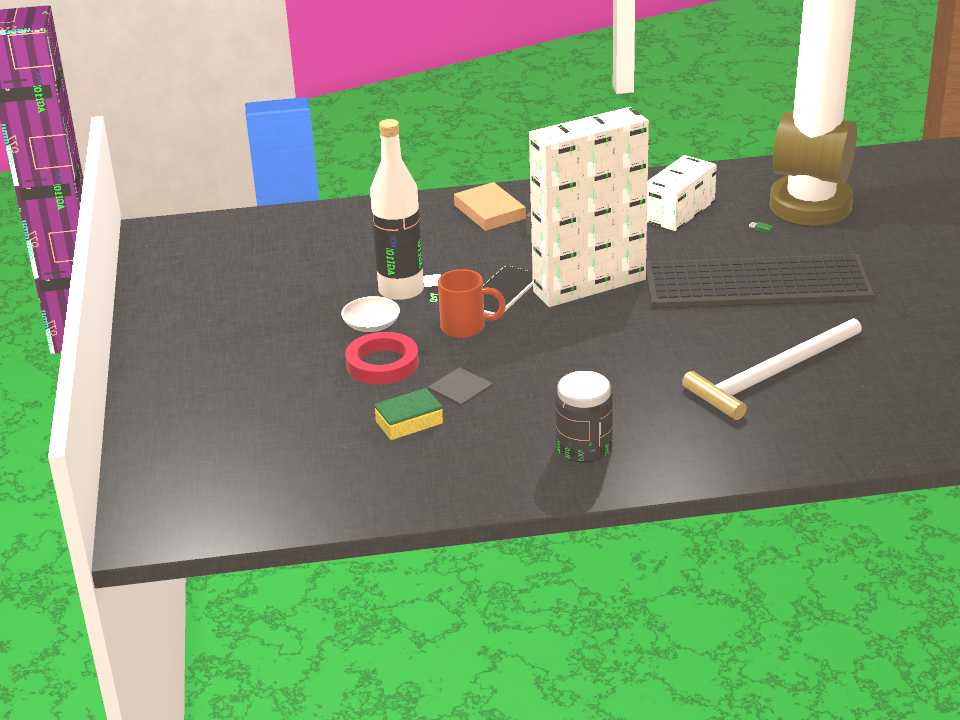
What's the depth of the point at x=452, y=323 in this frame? 8.7 ft
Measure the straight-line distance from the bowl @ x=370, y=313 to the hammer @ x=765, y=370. 2.1 ft
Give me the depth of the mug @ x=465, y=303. 8.6 ft
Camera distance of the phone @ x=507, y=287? 9.1 ft
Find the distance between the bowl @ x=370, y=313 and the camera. 8.9 ft
